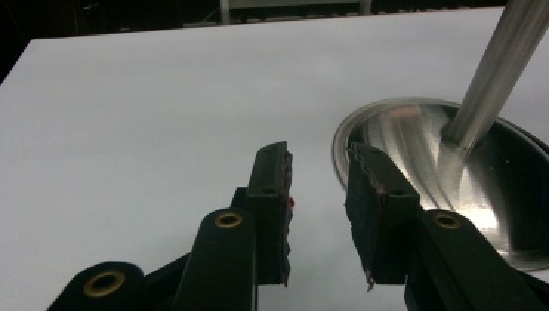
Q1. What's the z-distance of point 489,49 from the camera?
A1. 15.0 centimeters

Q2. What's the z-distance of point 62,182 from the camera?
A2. 18.4 centimeters

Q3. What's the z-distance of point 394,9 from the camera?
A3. 183.9 centimeters

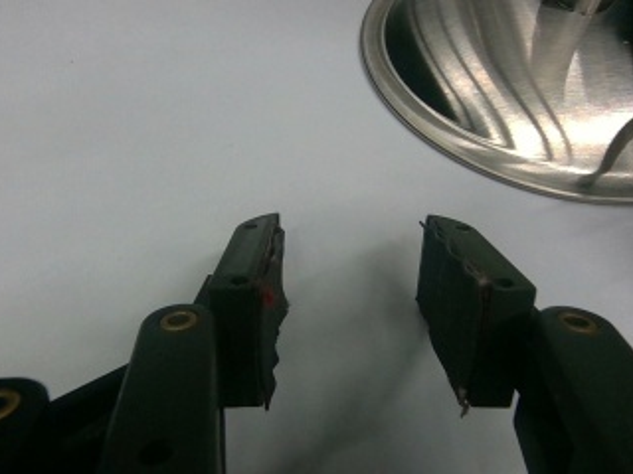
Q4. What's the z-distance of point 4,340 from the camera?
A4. 10.8 centimeters

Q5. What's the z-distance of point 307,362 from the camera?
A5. 10.5 centimeters

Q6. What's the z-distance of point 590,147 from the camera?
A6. 13.8 centimeters

